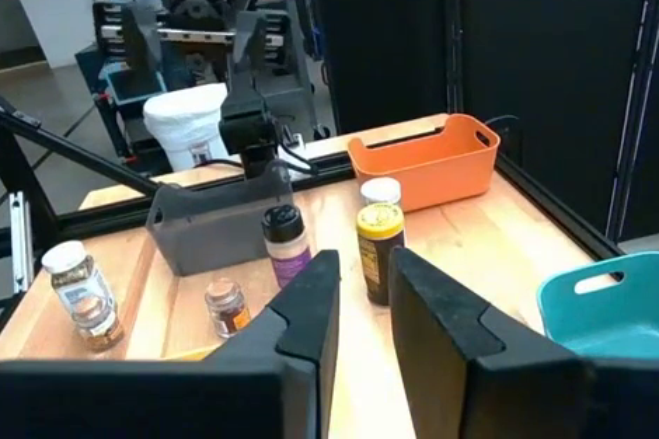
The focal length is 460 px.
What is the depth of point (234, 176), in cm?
84.2
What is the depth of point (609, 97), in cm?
138.8
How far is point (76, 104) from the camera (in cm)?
387.6
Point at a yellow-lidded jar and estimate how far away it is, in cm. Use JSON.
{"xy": [380, 216], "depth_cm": 46.1}
